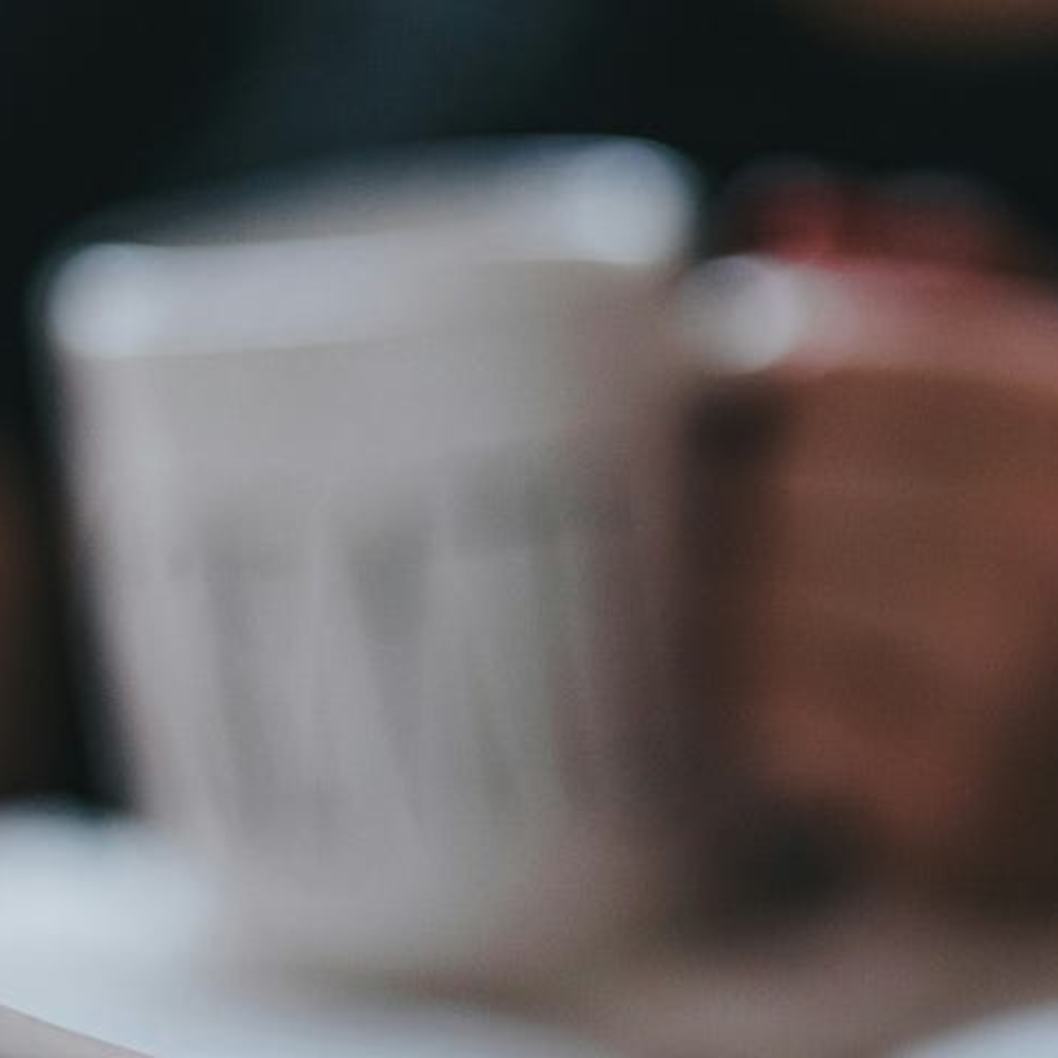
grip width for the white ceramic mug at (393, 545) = 7.9 centimetres
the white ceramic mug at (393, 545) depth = 32.0 centimetres
